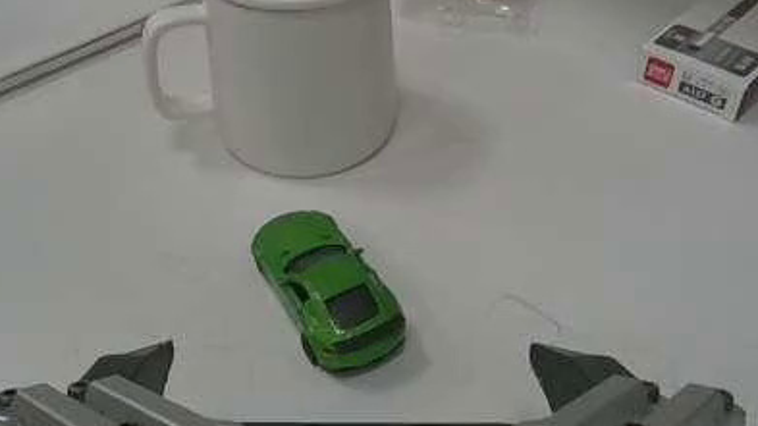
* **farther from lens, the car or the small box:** the small box
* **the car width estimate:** 4 cm
